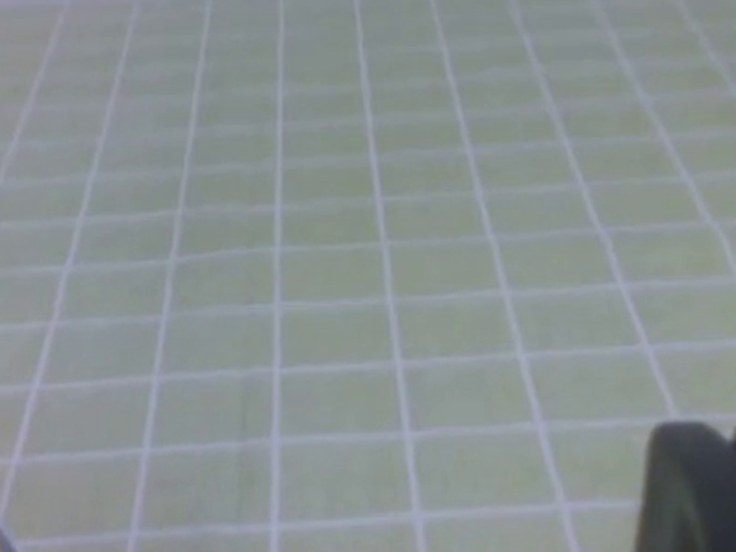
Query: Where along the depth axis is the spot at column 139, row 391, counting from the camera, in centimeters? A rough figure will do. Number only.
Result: 44
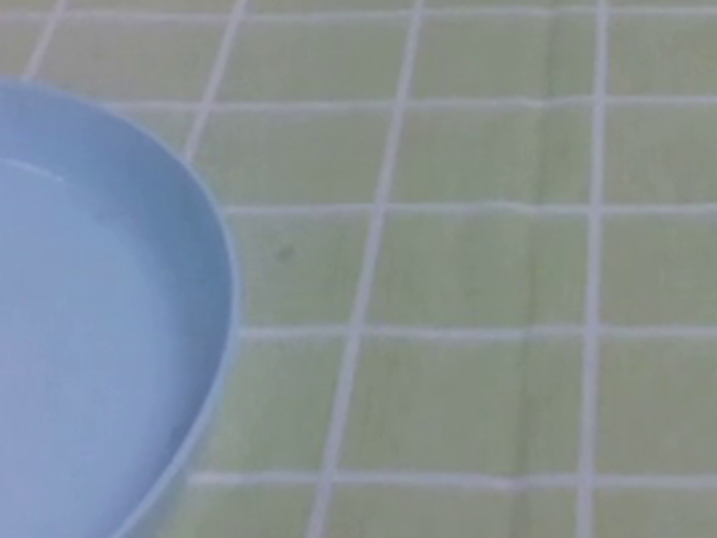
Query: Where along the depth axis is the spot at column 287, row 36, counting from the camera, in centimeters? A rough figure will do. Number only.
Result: 43
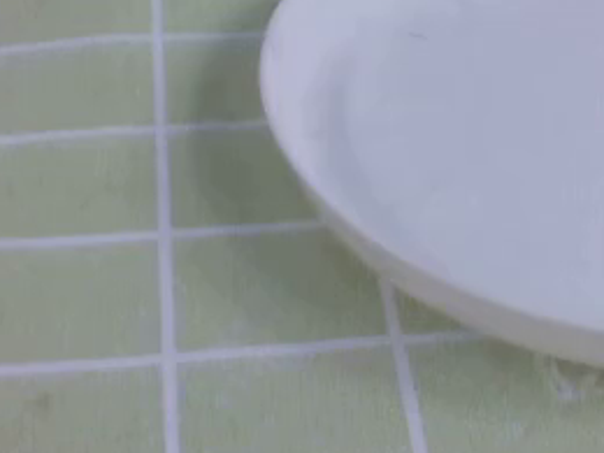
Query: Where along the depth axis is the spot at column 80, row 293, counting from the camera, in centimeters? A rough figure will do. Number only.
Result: 30
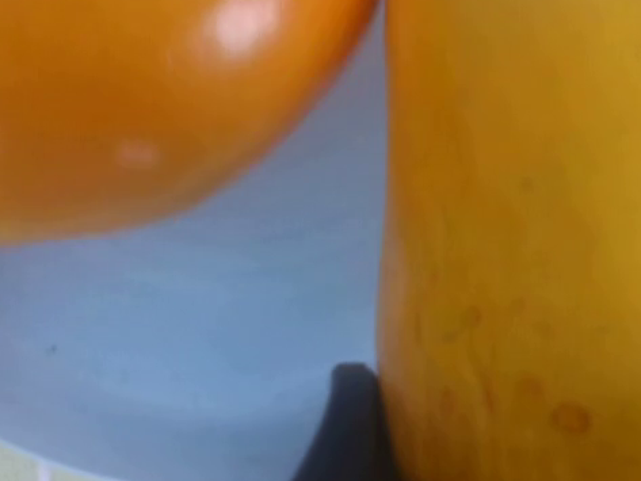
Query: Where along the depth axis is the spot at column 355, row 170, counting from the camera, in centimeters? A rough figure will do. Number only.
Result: 17
